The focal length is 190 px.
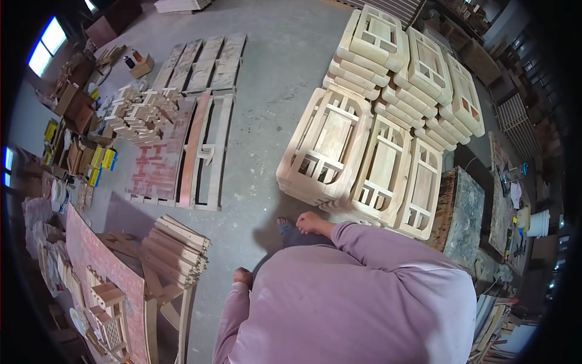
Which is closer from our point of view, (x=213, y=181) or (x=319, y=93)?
(x=319, y=93)

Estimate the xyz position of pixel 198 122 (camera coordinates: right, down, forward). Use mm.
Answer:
(-725, -439, 1300)

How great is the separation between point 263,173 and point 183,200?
638mm

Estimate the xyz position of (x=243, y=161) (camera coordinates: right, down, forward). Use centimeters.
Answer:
(-36.0, -12.1, 137.7)

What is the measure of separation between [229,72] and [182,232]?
4.500ft

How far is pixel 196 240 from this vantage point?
1.17 meters

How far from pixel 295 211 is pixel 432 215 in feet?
3.03

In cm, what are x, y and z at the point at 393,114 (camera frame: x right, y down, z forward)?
(53.5, -33.1, 82.7)

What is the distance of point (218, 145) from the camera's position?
1.29 m

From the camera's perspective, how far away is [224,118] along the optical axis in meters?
1.34

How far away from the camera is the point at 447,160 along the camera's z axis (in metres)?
1.54

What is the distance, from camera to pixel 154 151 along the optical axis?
1.23 m

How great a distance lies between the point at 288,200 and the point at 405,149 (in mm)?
872

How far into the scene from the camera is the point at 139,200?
1.15 meters

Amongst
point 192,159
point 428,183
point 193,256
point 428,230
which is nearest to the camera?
point 428,230

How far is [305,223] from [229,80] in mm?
1374

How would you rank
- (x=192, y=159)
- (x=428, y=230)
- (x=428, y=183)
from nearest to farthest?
(x=428, y=230)
(x=428, y=183)
(x=192, y=159)

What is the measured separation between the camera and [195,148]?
1.27m

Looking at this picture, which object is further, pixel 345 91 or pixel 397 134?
pixel 397 134

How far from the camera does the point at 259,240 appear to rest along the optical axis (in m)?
1.25

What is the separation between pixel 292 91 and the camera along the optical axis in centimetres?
154.3

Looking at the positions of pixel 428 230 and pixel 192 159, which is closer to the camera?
pixel 428 230

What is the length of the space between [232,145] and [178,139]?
1.490 feet
